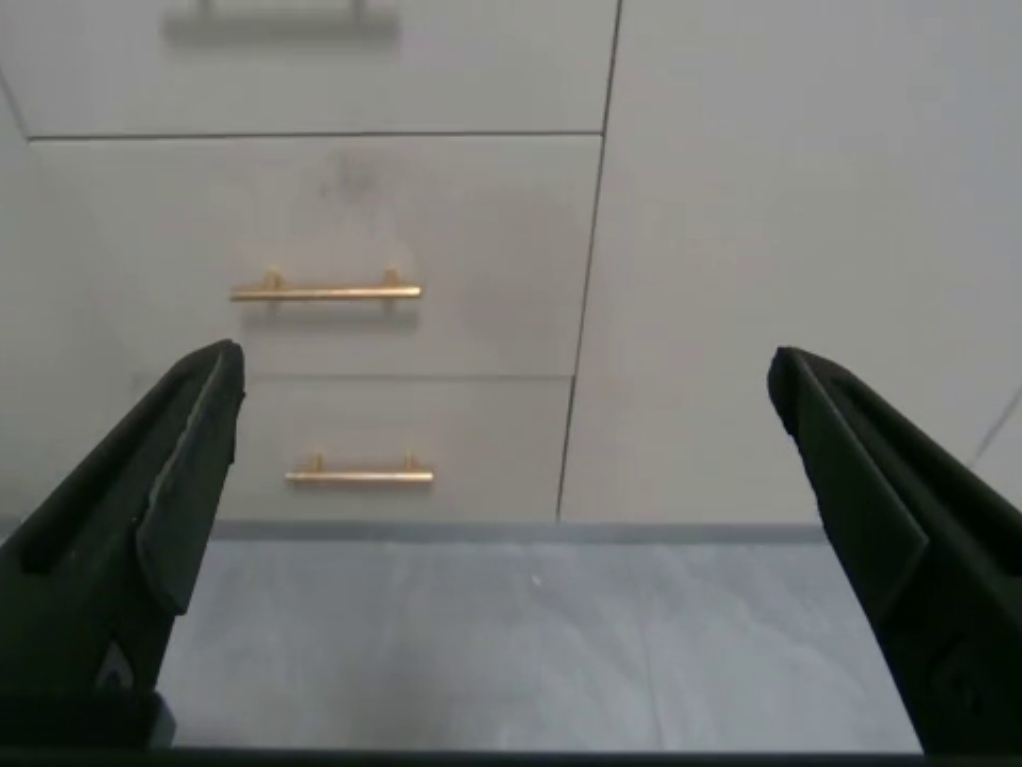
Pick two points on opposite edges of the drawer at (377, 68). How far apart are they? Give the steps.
Actual span ≈ 37.6 cm
Opposite edges: (1, 68), (607, 68)
Span in pixels = 607 - 1 = 606 px
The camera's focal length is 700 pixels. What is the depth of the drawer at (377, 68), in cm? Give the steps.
Depth = focal length * actual span / span in pixels = 700 * 37.6 / 606 = 43.4 cm
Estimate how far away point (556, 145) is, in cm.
45.5
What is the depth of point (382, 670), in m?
0.719
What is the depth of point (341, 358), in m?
0.580
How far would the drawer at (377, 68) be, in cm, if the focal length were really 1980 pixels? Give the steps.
Depth = focal length * actual span / span in pixels = 1980 * 37.6 / 606 = 122.9 cm
